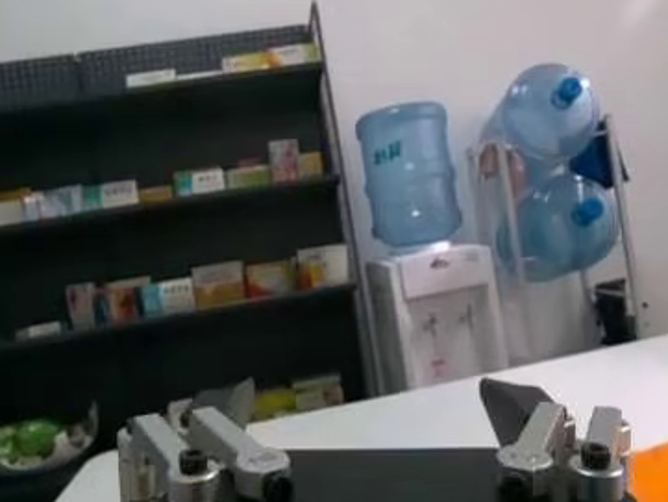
(1) which is deeper the spot at column 58, row 471 or the spot at column 667, row 241
a) the spot at column 667, row 241 b) the spot at column 58, row 471
Solution: a) the spot at column 667, row 241
(2) please estimate depth for the spot at column 24, row 184
a) 1.88 meters b) 0.88 meters
Solution: a) 1.88 meters
(3) What depth does the camera see the spot at column 126, row 251 at?
a) 1.92 meters b) 0.92 meters
Solution: a) 1.92 meters
(4) What depth would a depth sensor at the camera report for the spot at column 326, row 215?
a) 1.98 meters b) 0.24 meters c) 0.99 meters d) 0.49 meters
Solution: a) 1.98 meters
(5) what depth is the spot at column 10, row 384 at
a) 2.80 meters b) 4.21 meters c) 1.86 meters d) 6.33 meters
Solution: c) 1.86 meters
